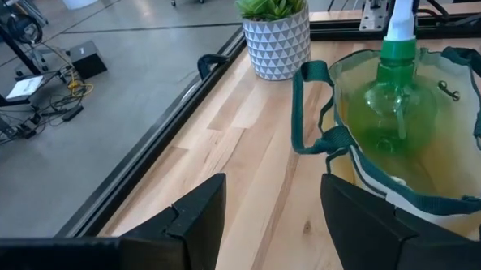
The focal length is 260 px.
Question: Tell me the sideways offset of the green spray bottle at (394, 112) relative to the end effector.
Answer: Right: 13.7 cm

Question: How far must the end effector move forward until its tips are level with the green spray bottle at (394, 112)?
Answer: 16.4 cm

